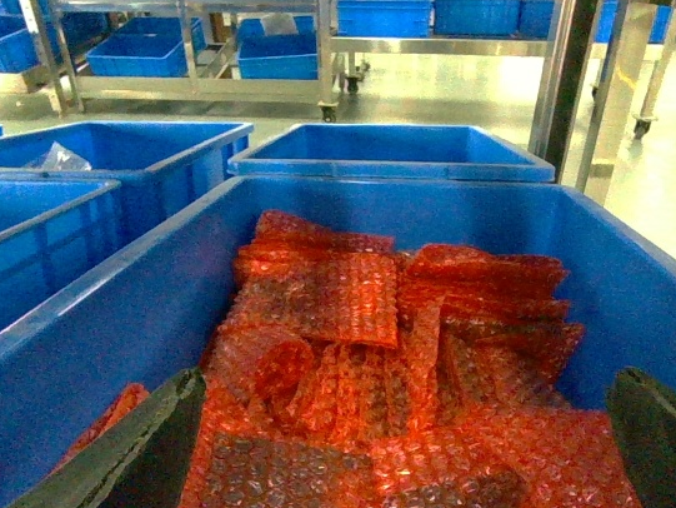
Input: Can you tell how much farther the camera is from the spot at x=218, y=365 than from the spot at x=121, y=422? (Unit: meters)
Output: 0.275m farther.
Input: What's the z-distance of the tub near x=647, y=298 from the camera? (Unit: meters)
Output: Roughly 0.313m.
Input: what is the distance from camera to the spot at x=215, y=204 minus the distance to the spot at x=364, y=397
(Unit: meters)
Output: That's about 0.124m.
Input: Distance of the spot at x=447, y=135 from the lens? (Unit: meters)
Output: That's 0.954m.
Input: So is the spot at x=589, y=347 further from the camera than 0.7m, would you say?
Output: No
